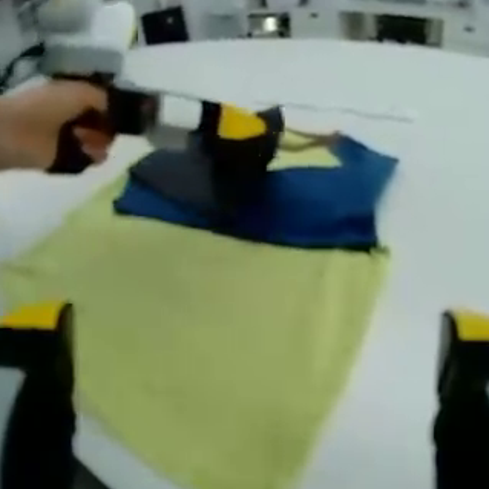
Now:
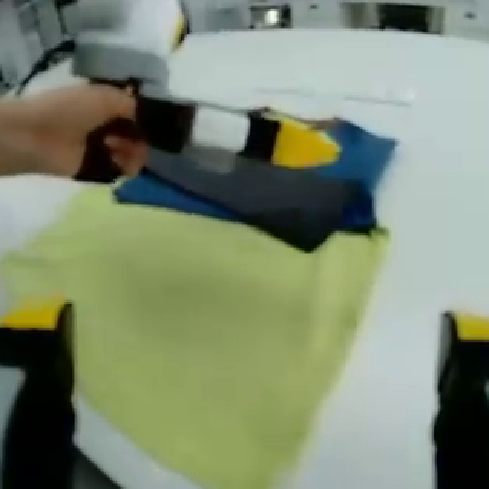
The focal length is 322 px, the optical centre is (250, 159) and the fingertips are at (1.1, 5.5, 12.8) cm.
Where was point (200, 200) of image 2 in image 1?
[200, 214]
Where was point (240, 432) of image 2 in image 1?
[243, 440]
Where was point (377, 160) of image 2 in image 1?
[379, 177]
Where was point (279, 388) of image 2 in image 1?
[282, 400]
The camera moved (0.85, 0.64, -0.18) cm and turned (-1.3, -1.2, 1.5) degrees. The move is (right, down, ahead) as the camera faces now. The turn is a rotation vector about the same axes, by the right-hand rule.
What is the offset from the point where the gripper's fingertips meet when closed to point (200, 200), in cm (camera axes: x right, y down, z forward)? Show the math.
Same point in image 1: (200, 214)
Lens distortion: small
Corrected for the turn = (200, 214) rotated by (1.3, 1.2, -1.5) degrees = (208, 208)
Parallax in x = 208 - 200 = 8 px, too small to triangulate
Depth by eye ≈ 34.6 cm
Right of the camera = (x - centre x) * depth / focal length = (200 - 250) * 34.6 / 322 = -5.4 cm
Down from the camera = (y - centre y) * depth / focal length = (200 - 159) * 34.6 / 322 = 4.4 cm
From the fingertips = (right, down, depth) - fingertips = (-5.4, 4.4, 34.6) - (1.1, 5.5, 12.8) = (-6.5, -1.1, 21.8) cm
Between the fingers? no
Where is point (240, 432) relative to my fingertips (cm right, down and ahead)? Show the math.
Same point in image 1: (243, 440)
Lens distortion: too large to triangulate
Depth by eye ≈ 14.2 cm
Right of the camera ≈ -0.6 cm
Down from the camera ≈ 16.4 cm
From the fingertips = (right, down, depth) - fingertips = (-0.6, 16.4, 14.2) - (1.1, 5.5, 12.8) = (-1.7, 10.9, 1.4) cm
Between the fingers? no
